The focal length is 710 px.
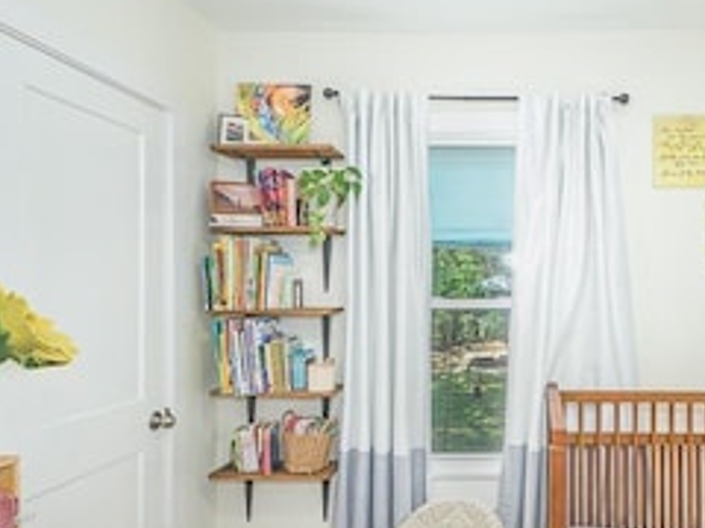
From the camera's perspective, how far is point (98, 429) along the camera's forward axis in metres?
2.41

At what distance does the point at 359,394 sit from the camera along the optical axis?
9.56 feet

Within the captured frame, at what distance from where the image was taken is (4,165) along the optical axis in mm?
2021

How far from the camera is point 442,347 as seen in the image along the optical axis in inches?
120

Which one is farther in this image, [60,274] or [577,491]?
[577,491]

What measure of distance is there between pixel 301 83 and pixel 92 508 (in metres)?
1.75

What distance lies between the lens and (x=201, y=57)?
3028mm

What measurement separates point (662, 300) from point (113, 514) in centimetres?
213

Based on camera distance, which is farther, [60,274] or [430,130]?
[430,130]

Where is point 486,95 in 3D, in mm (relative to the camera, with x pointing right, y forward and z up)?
(585, 2895, 707)

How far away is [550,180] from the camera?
2780 mm

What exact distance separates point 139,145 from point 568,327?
67.8 inches

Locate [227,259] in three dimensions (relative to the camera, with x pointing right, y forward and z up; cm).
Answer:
(-44, 296, 2)

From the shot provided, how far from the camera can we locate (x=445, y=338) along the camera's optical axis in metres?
3.03

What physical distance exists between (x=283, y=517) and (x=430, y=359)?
0.90 meters

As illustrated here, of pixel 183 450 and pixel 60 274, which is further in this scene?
pixel 183 450

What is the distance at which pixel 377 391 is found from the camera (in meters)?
2.90

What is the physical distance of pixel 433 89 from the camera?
2967 mm

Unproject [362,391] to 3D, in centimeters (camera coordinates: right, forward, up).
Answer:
(8, 291, -51)

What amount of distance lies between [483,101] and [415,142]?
13.3 inches

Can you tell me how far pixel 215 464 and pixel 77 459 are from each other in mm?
908
